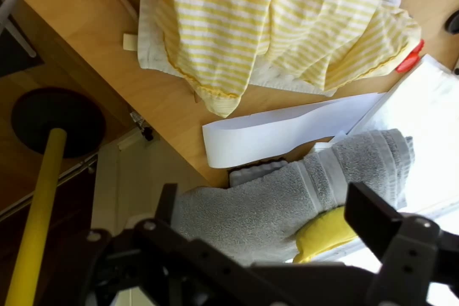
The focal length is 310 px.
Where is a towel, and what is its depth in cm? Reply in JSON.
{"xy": [225, 42], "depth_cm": 28.0}
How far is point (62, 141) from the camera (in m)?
1.228
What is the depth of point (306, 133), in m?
0.498
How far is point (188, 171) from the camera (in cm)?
110.7
